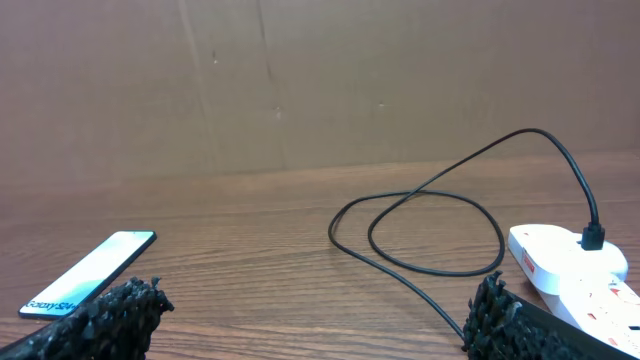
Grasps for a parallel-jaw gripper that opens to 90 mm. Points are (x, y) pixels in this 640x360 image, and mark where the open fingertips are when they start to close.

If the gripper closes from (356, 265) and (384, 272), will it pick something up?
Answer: No

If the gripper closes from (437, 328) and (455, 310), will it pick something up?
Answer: No

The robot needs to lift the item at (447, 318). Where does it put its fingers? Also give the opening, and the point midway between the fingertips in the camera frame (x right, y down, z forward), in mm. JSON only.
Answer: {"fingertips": [[366, 283], [395, 265]], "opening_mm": 42, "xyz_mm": [70, 104, 354]}

